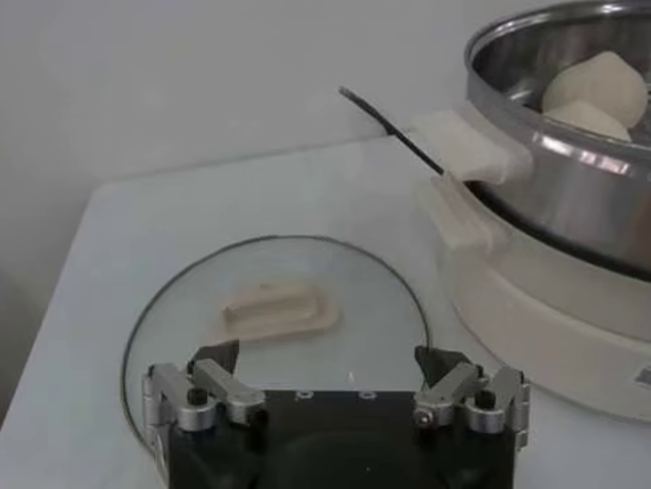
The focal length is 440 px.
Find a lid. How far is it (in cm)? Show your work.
Pixel: (278, 320)
Endpoints: (130, 341), (418, 303)
Size in pixels = sqrt((418 - 130)^2 + (341 - 303)^2) = 290 px
True size: about 28.1 cm
Depth = focal length * true size / size in pixels = 440 * 28.1 / 290 = 42.6 cm
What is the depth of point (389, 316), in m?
0.419
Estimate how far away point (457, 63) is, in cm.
62.6
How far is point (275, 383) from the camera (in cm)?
37.6
